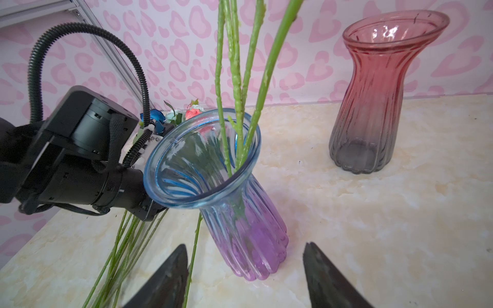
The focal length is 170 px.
Operator: Is the purple vase at (187, 181) positioned less than 200 millimeters from the arm's fingertips?
Robot: yes
Operator: Depth to the red vase at (367, 119), please. (Unit: mm)
Robot: ~262 millimeters
Operator: What move in the plane normal to the approach direction makes the tool tip face the red vase at (367, 119) head-on, in mm?
Robot: right 189 millimeters; up 15 millimeters
